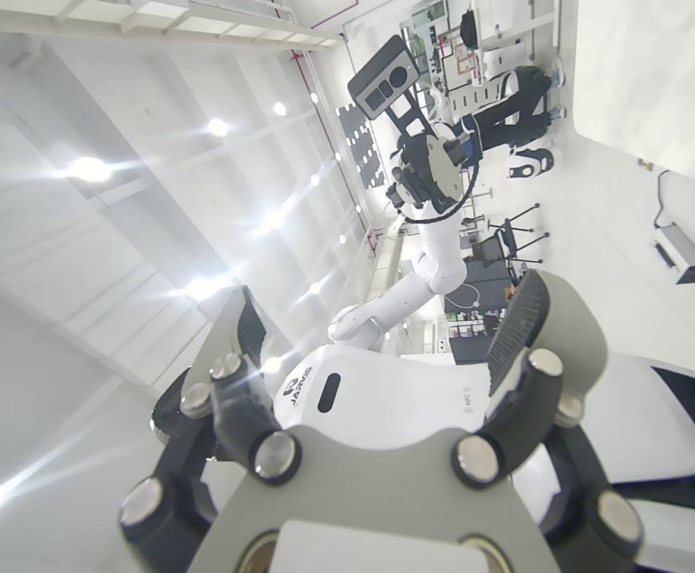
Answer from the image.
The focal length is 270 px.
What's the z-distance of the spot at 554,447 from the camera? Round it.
7 cm
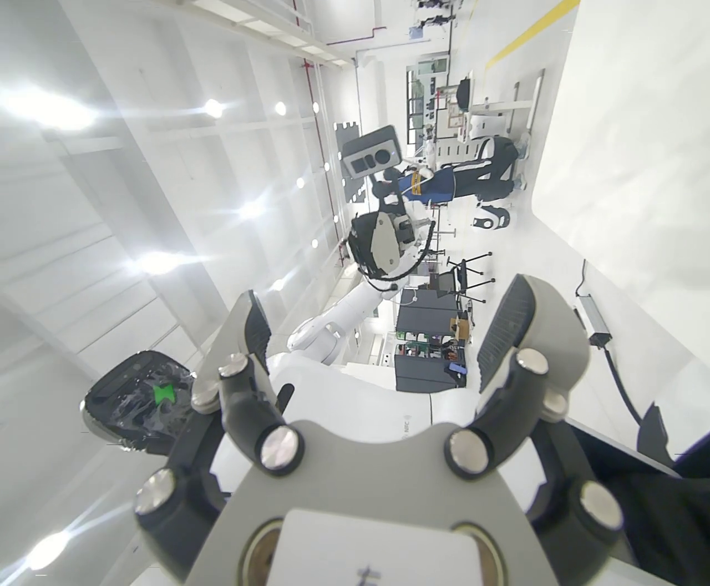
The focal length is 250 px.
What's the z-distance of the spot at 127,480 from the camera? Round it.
352 cm
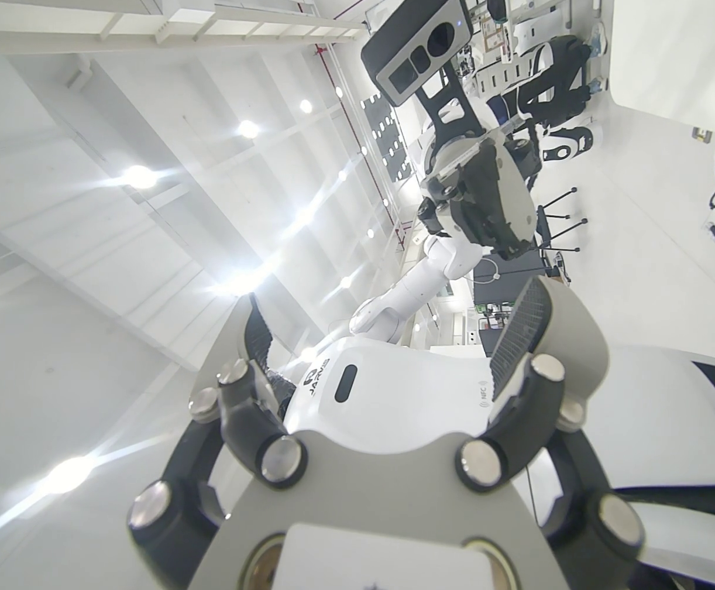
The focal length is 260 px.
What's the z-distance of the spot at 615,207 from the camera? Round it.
194 cm
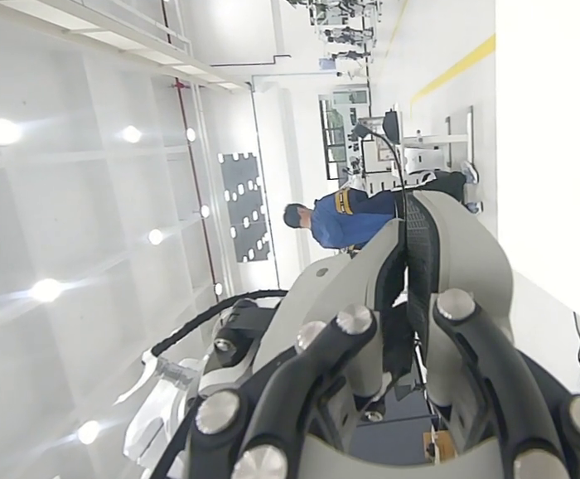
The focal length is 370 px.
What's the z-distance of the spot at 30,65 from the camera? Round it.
585 cm
